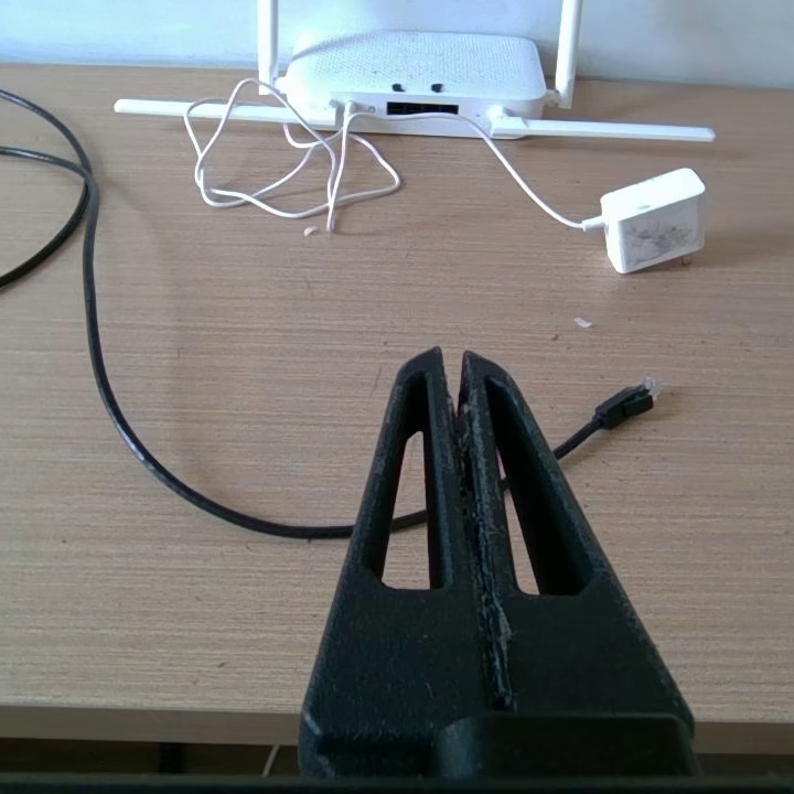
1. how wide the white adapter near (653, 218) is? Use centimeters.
About 6.0 cm
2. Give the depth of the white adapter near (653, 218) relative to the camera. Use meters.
About 0.430 m
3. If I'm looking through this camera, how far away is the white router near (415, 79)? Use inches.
About 22.5 in
